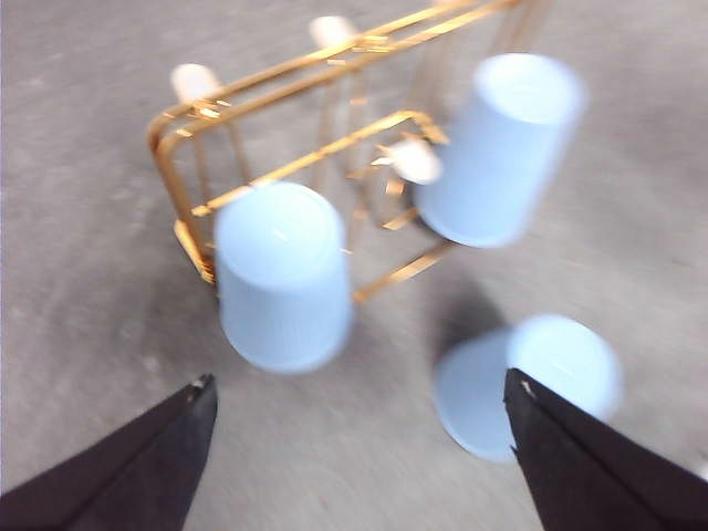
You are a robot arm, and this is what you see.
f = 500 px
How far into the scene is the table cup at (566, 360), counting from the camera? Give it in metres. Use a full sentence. The camera sees the table cup at (566, 360) at a depth of 0.246 m.
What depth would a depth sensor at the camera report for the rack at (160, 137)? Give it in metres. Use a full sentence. In camera coordinates, the rack at (160, 137) has a depth of 0.226 m.
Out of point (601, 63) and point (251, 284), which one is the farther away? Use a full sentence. Between point (601, 63) and point (251, 284), the object deeper in the scene is point (601, 63).
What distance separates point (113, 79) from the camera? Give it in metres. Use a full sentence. The camera is separated from point (113, 79) by 0.433 m.
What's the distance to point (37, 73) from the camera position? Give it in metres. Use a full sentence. In camera coordinates, point (37, 73) has a depth of 0.426 m.
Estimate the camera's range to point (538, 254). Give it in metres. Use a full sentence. The camera sees point (538, 254) at a depth of 0.416 m.
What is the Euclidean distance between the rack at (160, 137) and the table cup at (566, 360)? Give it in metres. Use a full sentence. The rack at (160, 137) and the table cup at (566, 360) sit about 0.217 m from each other.
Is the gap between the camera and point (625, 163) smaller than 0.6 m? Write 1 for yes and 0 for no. 1
